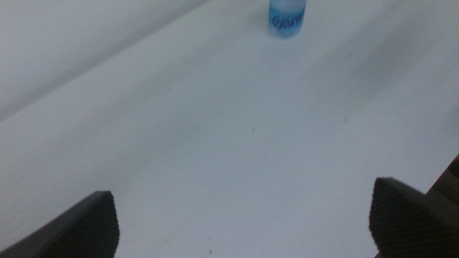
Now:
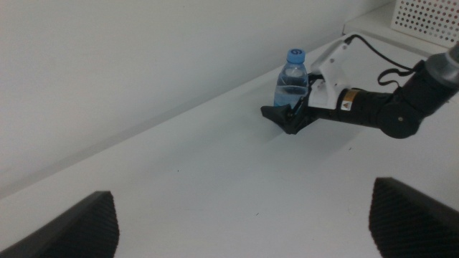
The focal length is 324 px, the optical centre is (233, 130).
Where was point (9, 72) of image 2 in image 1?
out of view
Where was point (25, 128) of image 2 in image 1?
[4, 52]
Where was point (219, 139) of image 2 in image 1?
[211, 54]
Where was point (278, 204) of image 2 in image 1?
[275, 118]
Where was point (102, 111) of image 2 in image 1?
[83, 29]
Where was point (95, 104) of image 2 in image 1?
[73, 21]
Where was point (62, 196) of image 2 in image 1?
[55, 120]
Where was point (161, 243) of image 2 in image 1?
[161, 160]
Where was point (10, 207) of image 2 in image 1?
[4, 134]
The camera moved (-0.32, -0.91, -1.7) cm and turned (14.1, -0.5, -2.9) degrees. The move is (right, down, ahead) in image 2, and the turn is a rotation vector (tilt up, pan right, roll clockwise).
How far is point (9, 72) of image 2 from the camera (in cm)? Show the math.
Match in image 1: out of view, so can't triangulate
Depth by eye ≈ 49.1 cm
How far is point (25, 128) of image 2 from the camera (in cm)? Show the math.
Match in image 1: (4, 52)
Lens distortion: small
Without the rotation = (4, 52) rotated by (-14.1, 0.5, 2.9) degrees = (17, 122)
Shift in x = 17 - 25 = -8 px, too small to triangulate
Depth by eye ≈ 55.2 cm
